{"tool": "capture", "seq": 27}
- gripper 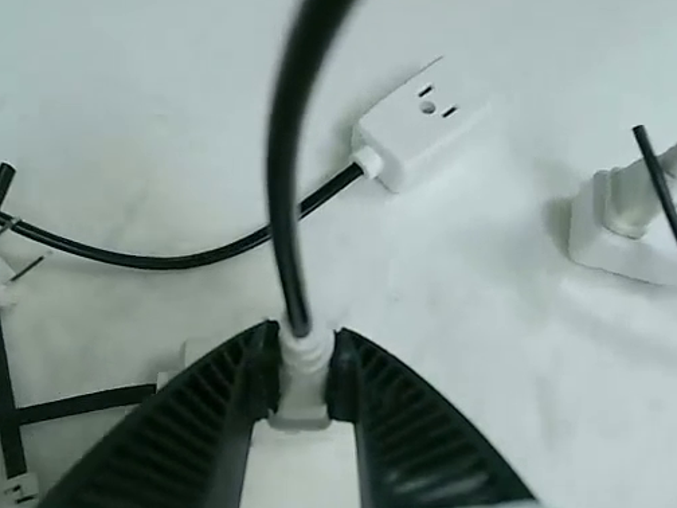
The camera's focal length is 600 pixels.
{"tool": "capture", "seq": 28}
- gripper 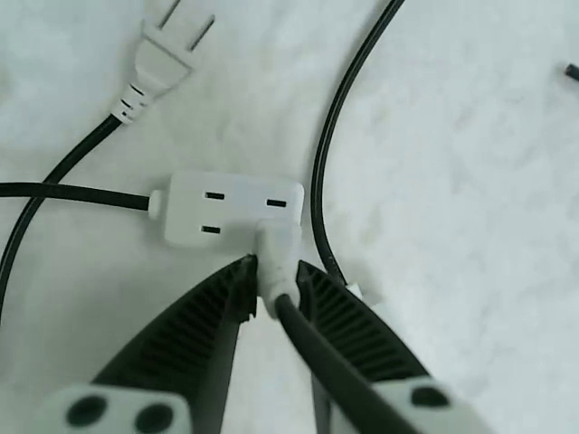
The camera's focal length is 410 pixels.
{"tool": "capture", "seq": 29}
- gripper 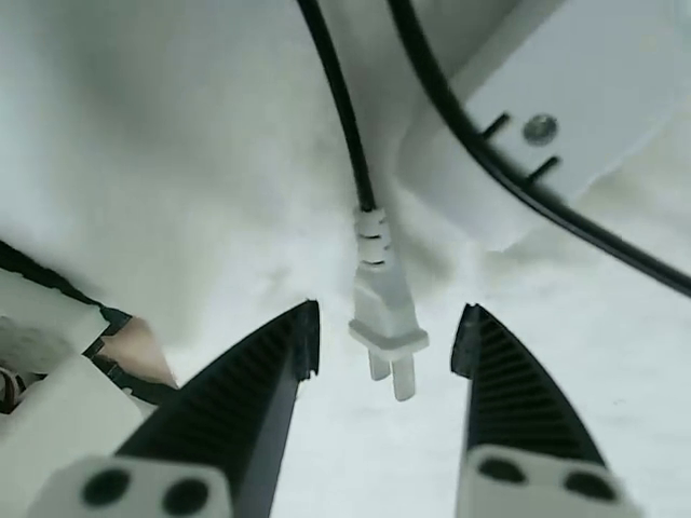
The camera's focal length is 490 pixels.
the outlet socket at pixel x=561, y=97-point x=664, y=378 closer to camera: the outlet socket at pixel x=561, y=97
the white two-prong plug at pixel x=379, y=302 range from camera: 129 mm
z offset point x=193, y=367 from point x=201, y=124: 63 mm
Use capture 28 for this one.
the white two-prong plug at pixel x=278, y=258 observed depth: 125 mm
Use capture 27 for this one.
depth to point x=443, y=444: 95 mm
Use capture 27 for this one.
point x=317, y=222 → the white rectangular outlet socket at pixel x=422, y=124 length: 53 mm
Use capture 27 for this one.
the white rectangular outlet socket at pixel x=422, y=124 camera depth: 222 mm
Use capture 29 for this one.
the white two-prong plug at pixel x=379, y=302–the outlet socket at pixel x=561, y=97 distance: 67 mm
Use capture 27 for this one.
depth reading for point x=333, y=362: 124 mm
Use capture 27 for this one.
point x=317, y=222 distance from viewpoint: 216 mm
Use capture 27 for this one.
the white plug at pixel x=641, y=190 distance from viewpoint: 195 mm
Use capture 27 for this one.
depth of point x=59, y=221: 203 mm
